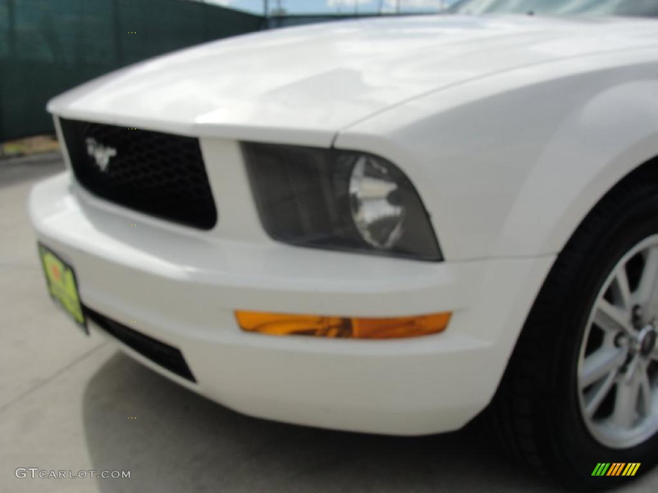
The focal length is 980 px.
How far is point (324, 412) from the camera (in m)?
1.978
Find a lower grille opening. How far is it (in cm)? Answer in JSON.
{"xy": [144, 345], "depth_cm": 222.3}
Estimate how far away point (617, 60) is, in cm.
207.5
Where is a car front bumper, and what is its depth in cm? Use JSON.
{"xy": [297, 282], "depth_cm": 187.8}
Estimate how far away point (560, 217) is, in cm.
190.6
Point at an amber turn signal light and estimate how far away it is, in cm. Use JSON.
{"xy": [342, 325], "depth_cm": 188.5}
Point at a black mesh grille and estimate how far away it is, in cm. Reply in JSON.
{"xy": [142, 171], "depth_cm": 227.7}
